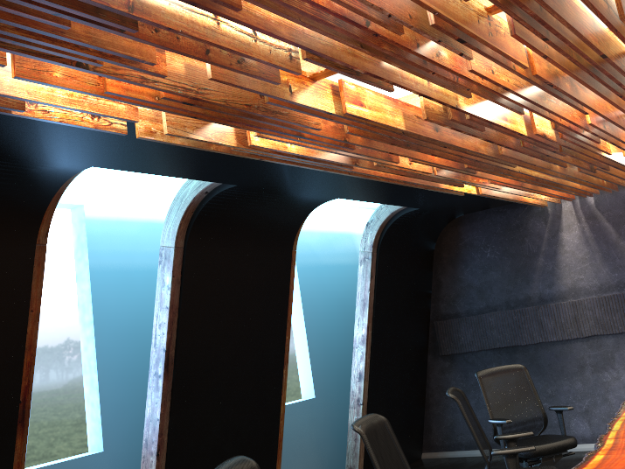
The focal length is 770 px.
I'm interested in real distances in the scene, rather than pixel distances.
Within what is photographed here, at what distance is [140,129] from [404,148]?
195 centimetres

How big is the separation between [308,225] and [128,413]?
390cm

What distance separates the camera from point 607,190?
9.05m

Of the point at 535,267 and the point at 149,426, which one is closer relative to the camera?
the point at 149,426

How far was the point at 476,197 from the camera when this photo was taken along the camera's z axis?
347 inches

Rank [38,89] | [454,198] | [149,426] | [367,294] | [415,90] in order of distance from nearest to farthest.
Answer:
[38,89], [415,90], [149,426], [454,198], [367,294]

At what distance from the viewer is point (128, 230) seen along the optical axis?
25.3ft

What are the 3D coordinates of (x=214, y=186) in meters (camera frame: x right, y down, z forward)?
(-0.82, -0.40, 6.39)

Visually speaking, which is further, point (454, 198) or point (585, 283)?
point (585, 283)

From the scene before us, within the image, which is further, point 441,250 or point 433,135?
point 441,250

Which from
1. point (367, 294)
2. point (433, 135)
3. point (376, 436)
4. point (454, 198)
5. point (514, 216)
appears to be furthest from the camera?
point (514, 216)

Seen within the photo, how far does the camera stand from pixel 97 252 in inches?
289

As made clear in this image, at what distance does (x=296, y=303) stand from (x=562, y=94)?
5.83m

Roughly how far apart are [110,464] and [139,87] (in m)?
4.54

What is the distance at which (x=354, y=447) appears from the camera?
9.29 m

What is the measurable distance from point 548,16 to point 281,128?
5.49 ft

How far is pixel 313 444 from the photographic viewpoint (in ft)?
31.2

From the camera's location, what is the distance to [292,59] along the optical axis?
3.49 m

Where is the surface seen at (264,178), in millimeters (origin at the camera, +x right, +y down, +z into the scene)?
(-387, -456, 6159)

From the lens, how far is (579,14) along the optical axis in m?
3.62

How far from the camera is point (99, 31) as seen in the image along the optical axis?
2.91 metres

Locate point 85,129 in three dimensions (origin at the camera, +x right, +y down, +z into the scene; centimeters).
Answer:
(-128, -59, 428)

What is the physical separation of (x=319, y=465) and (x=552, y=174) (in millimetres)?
4577
